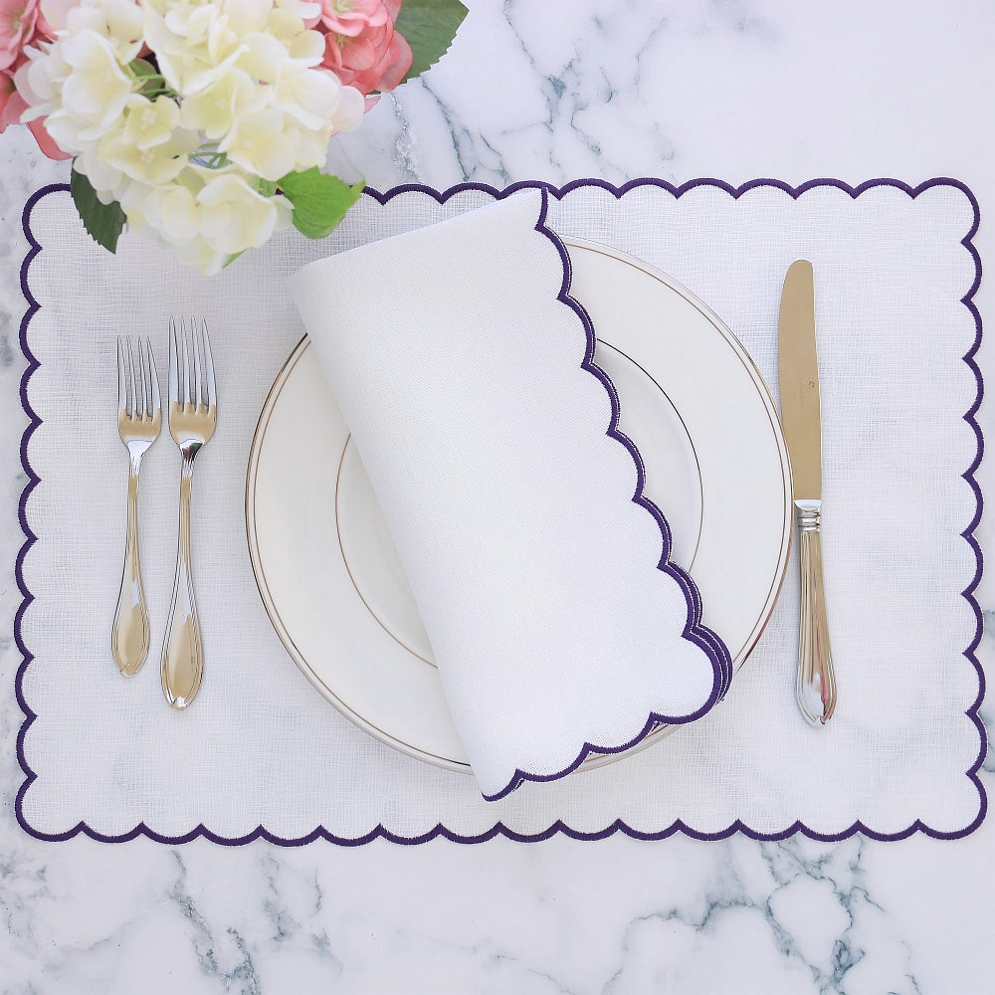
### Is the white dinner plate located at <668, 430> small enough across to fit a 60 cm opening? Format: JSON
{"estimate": true}

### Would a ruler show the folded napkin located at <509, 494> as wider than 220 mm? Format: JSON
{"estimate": false}

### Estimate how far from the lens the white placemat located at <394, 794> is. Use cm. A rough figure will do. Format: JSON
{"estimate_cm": 70}

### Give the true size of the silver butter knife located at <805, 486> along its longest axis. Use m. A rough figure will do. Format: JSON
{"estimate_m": 0.24}

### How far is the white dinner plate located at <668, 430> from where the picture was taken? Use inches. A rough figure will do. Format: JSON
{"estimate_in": 27}

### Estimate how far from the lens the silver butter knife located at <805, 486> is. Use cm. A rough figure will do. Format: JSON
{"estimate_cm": 69}

